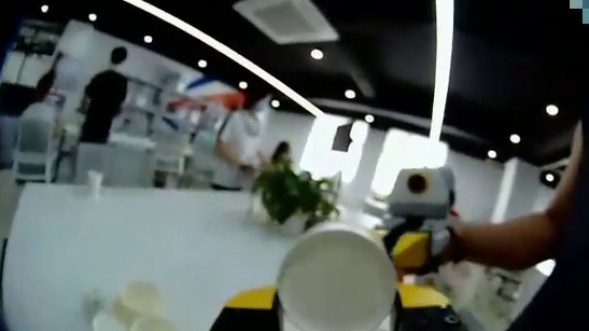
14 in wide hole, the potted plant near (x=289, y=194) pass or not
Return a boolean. true
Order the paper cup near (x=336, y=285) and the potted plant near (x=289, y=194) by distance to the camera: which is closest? The paper cup is the nearer one.
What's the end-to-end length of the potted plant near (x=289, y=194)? My estimate is 377 mm.
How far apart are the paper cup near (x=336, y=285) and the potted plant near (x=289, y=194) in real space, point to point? I get 790 mm.
